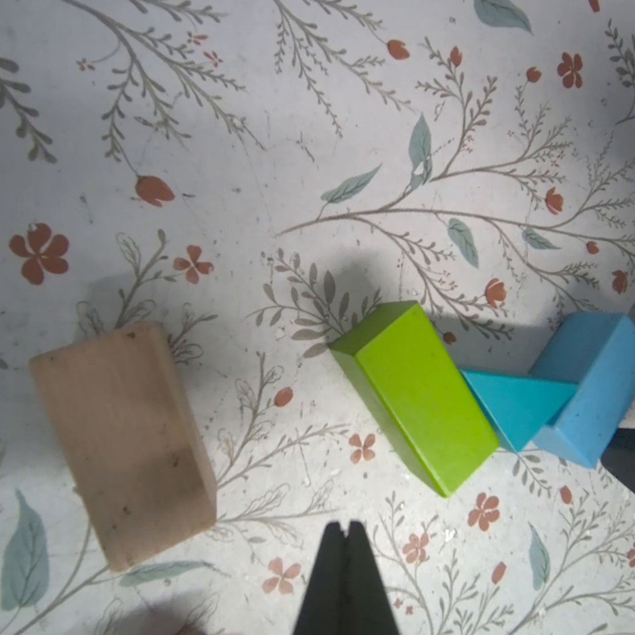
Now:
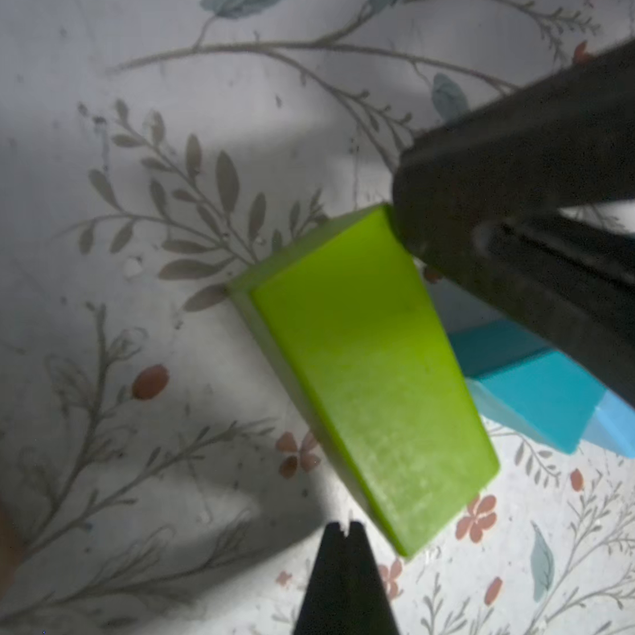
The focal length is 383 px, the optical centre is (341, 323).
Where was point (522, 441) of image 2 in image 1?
[518, 458]
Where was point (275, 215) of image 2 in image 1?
[354, 304]
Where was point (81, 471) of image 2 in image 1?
[245, 444]
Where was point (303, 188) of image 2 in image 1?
[370, 289]
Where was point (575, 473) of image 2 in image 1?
[564, 489]
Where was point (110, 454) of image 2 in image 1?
[260, 436]
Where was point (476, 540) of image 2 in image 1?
[484, 529]
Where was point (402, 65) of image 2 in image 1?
[429, 215]
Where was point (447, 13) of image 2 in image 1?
[457, 183]
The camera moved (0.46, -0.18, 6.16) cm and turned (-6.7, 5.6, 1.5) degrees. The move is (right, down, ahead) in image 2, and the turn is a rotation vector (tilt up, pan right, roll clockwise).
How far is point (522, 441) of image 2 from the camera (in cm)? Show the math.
Same point in image 1: (518, 458)
Lens distortion: small, but non-square pixels can throw off triangulation
Depth ~ 12.7 cm
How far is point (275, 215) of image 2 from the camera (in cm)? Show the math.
Same point in image 1: (354, 304)
Lens distortion: small, but non-square pixels can throw off triangulation
Depth ~ 8.5 cm
